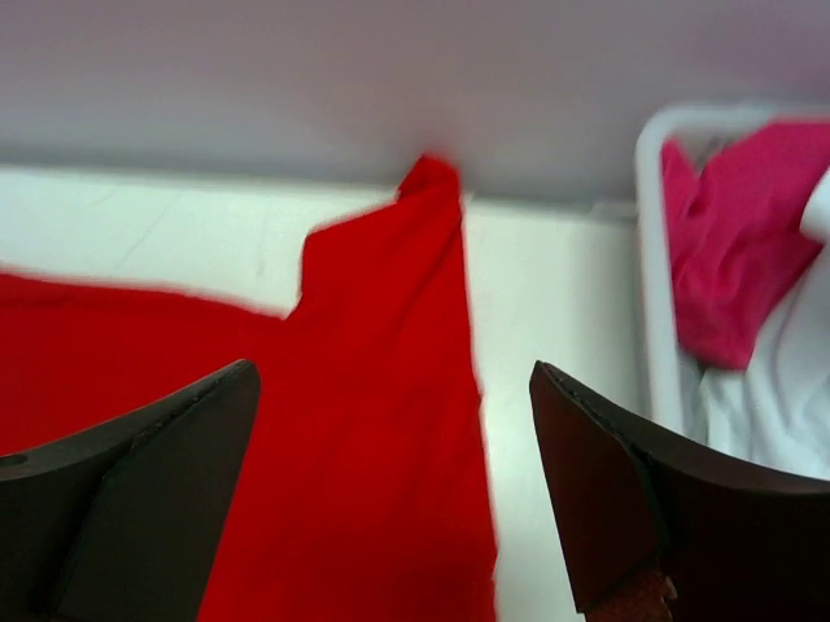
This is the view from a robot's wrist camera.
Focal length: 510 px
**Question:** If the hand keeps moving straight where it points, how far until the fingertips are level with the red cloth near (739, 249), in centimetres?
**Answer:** 12.2 cm

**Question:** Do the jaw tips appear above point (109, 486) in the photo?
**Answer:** Yep

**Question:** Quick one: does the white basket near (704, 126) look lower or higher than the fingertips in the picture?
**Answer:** Higher

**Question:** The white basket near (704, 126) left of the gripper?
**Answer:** Nope

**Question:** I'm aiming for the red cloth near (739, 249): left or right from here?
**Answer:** Right

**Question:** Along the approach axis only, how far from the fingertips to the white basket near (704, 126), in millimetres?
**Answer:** 196 mm

